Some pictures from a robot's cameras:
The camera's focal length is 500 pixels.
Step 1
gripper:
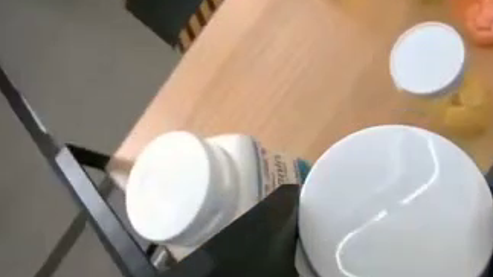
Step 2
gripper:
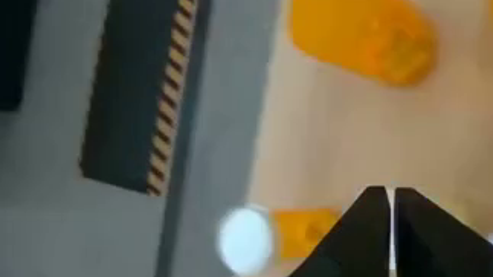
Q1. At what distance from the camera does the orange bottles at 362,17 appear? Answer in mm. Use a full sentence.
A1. The camera is separated from the orange bottles at 362,17 by 181 mm.

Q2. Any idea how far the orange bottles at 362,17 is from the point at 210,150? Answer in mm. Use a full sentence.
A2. The distance separating the orange bottles at 362,17 and the point at 210,150 is roughly 1473 mm.

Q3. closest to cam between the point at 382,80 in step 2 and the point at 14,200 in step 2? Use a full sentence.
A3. Between the point at 14,200 in step 2 and the point at 382,80 in step 2, the nearer to the camera turns out to be the point at 382,80 in step 2.

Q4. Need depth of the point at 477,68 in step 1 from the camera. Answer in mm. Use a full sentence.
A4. The point at 477,68 in step 1 lies at roughly 205 mm from the camera.

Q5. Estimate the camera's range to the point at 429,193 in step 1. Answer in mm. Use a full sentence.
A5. The point at 429,193 in step 1 is at a depth of 91 mm.

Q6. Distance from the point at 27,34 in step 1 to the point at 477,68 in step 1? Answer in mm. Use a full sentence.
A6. distance from the point at 477,68 in step 1 to the point at 27,34 in step 1 is roughly 2515 mm

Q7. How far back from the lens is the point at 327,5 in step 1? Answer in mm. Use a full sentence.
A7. By my estimate, the point at 327,5 in step 1 is 265 mm from the camera.

